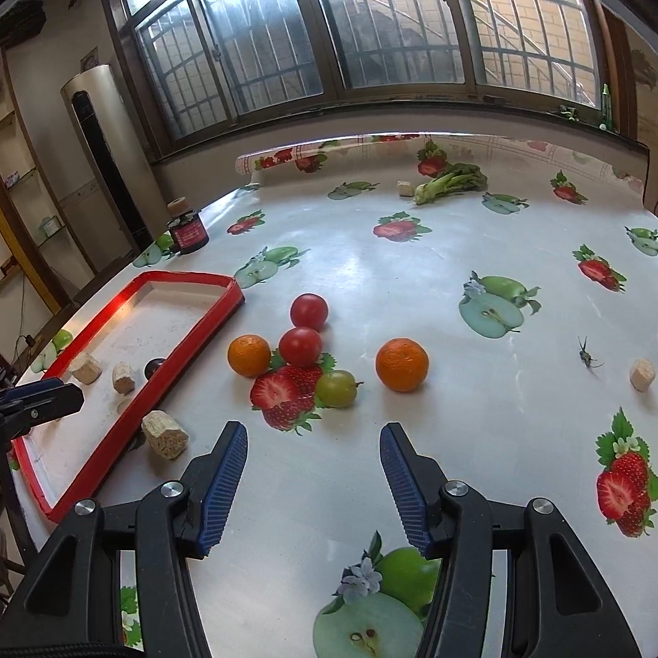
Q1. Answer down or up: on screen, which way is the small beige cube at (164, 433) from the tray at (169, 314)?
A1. Down

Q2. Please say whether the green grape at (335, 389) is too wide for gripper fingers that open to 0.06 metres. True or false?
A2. False

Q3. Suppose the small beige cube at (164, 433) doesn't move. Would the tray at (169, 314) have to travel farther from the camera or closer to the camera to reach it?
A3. Closer

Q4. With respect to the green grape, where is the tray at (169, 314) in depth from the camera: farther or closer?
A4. Farther

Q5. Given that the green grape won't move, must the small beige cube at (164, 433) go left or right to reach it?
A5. Right

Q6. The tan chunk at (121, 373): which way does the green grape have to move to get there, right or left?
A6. Left

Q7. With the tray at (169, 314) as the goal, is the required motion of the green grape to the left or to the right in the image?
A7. Left

